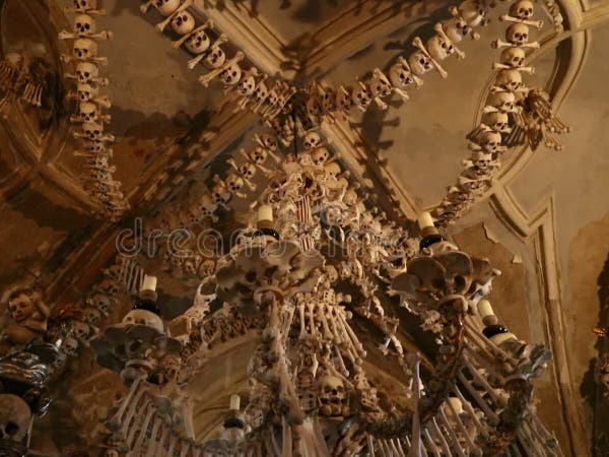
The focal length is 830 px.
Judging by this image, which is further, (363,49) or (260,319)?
(363,49)

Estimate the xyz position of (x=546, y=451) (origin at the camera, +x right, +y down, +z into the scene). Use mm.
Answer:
(695, 641, 2419)

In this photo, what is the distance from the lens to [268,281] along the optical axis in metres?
2.60

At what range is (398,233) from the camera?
402 cm

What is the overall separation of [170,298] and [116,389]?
637 millimetres

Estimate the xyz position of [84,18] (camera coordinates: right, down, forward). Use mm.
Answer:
(-897, -856, 3353)

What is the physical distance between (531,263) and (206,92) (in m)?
2.11

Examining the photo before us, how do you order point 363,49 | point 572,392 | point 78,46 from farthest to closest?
point 572,392, point 363,49, point 78,46

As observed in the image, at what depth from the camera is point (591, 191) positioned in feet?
15.4

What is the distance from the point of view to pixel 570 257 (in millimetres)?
4828

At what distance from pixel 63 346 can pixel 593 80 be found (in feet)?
9.58

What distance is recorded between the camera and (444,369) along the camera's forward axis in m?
2.45

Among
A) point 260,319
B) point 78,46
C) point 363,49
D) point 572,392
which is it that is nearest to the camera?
point 260,319

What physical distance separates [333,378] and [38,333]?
1124mm

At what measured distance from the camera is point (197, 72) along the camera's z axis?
4.29 m

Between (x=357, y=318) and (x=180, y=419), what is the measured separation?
88.1 inches

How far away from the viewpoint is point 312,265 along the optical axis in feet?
8.77

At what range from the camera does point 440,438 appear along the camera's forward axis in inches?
104

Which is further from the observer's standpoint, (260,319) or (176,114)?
(176,114)

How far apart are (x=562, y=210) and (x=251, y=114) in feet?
6.14

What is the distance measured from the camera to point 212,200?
4047 mm

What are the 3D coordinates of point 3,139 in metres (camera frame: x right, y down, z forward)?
(-1.66, -0.49, 4.52)
